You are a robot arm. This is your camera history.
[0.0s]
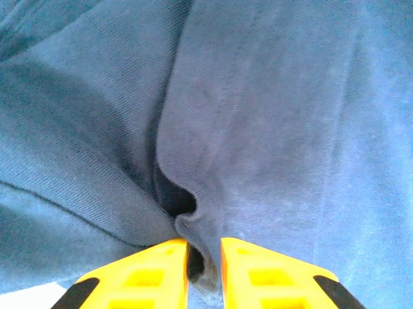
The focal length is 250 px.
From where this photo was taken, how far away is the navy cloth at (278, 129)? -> roughly 105 millimetres
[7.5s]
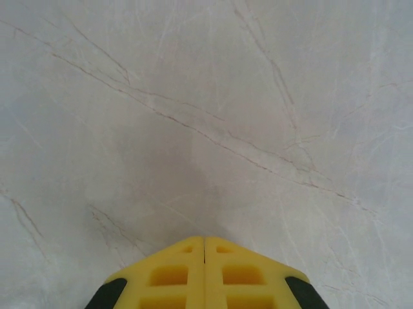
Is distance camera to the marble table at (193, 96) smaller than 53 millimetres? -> no
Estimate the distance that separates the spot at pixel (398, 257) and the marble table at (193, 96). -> roughly 123 millimetres
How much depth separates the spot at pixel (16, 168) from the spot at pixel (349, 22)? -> roughly 20 millimetres
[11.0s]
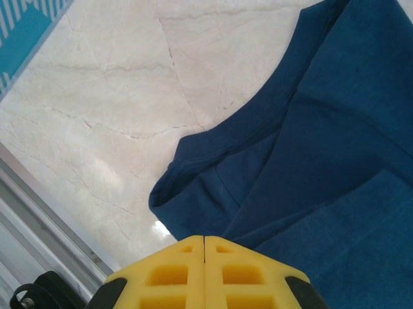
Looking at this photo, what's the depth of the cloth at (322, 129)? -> roughly 197 millimetres
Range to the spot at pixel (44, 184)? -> roughly 252 millimetres
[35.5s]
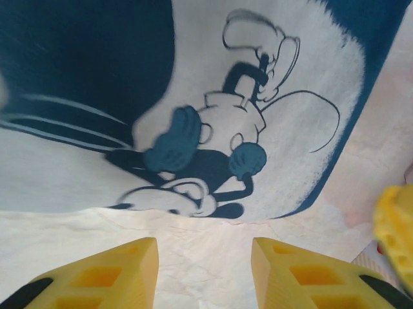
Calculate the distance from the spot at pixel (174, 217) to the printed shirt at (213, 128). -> roughly 86 millimetres
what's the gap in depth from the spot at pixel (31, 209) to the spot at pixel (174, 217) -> roughly 62 millimetres
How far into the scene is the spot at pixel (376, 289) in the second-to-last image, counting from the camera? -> roughly 178 millimetres
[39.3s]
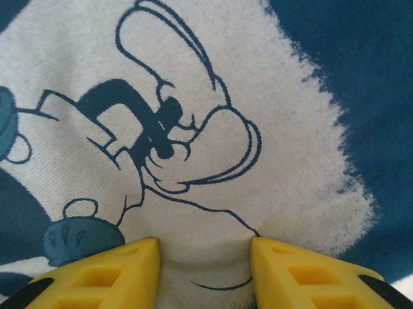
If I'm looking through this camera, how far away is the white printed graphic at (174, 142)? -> roughly 79 millimetres
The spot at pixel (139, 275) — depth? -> roughly 69 millimetres
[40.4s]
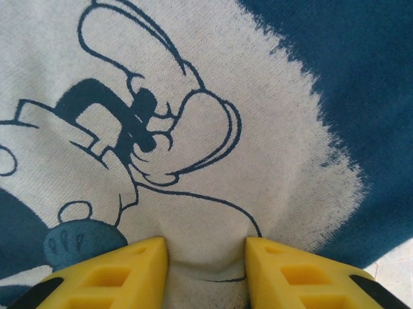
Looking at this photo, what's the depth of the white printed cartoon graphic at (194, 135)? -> roughly 75 millimetres
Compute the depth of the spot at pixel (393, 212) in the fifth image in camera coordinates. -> roughly 81 millimetres
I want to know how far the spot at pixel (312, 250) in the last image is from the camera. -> roughly 79 millimetres
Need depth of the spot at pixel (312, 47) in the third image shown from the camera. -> roughly 204 millimetres
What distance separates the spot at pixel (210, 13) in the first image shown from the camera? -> roughly 85 millimetres
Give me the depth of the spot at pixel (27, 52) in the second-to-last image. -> roughly 67 millimetres
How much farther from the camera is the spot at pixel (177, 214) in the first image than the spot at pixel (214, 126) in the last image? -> 30 millimetres
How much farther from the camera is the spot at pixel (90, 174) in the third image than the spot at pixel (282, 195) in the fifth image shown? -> 161 millimetres
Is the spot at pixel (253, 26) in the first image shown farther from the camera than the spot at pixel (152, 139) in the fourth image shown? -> no
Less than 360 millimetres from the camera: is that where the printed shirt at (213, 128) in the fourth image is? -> yes
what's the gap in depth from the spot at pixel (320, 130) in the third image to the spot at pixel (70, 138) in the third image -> roughly 52 millimetres
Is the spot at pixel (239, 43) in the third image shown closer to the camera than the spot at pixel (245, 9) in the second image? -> no
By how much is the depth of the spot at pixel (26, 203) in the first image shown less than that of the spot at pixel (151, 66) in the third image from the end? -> 31 millimetres
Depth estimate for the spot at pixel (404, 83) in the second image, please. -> roughly 115 millimetres
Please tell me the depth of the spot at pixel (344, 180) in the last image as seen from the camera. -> roughly 76 millimetres
